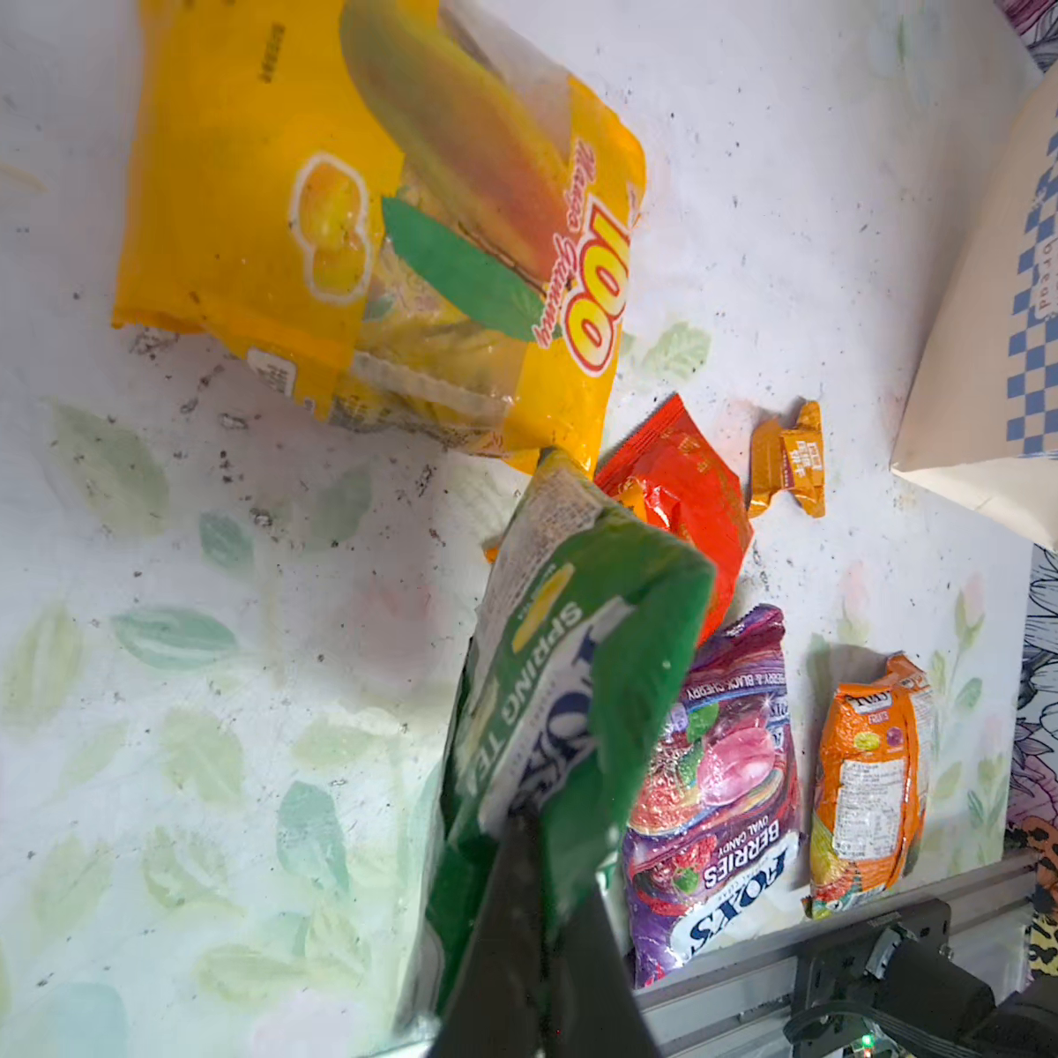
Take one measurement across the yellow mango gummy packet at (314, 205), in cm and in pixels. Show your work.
Real size: about 14.8 cm
Endpoints: (130, 175), (628, 256)
Size in the image = sqrt((628 - 130)^2 + (256 - 175)^2) = 505 px
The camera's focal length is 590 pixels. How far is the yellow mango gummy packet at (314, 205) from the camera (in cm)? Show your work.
Depth = focal length * real size / size in the image = 590 * 14.8 / 505 = 17.3 cm
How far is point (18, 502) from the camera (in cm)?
17.6
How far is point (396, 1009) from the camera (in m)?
0.24
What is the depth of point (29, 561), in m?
0.18
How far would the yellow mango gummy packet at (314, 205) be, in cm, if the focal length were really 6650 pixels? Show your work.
Depth = focal length * real size / size in the image = 6650 * 14.8 / 505 = 194.9 cm
